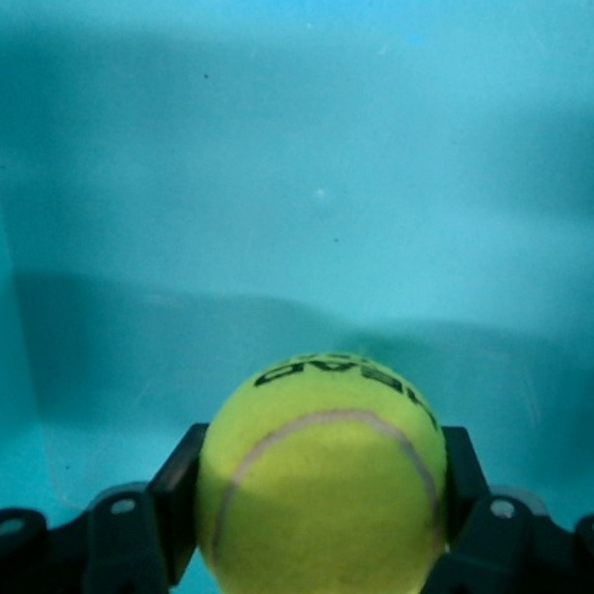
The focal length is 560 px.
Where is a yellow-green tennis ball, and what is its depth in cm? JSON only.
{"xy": [318, 492], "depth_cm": 11.6}
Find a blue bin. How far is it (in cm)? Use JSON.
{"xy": [492, 146], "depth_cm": 15.9}
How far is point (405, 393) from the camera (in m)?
0.134
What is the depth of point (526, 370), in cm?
18.6
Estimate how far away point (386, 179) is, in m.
0.165
